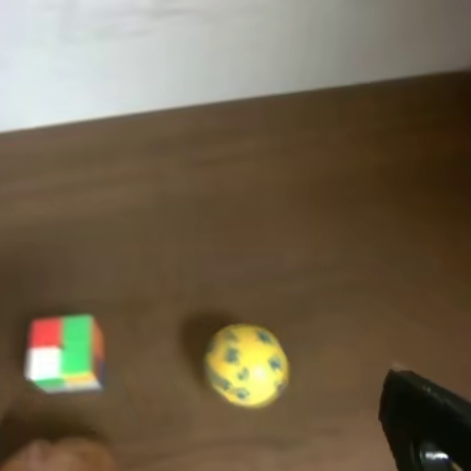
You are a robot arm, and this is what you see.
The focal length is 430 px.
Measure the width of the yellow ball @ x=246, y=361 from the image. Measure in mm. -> roughly 66 mm
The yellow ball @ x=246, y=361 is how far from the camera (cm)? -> Its depth is about 32.6 cm.
